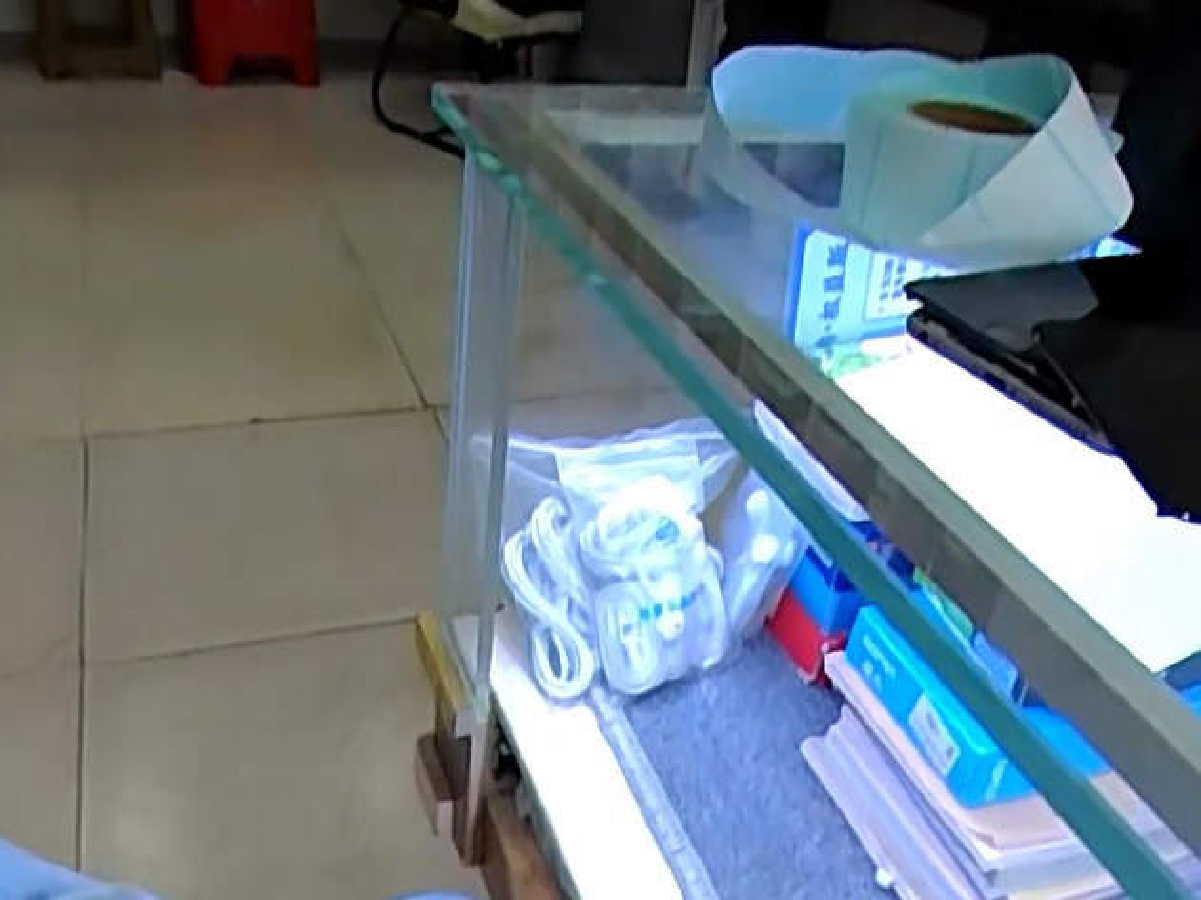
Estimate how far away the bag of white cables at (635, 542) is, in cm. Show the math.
Edge pixels: (502, 549), (805, 549)
Actual span ~ 16.0 cm
Span in pixels = 805 - 502 = 303 px
Focal length ~ 1160 px
Distance = focal length * actual span / span in pixels = 1160 * 16.0 / 303 = 61.3 cm
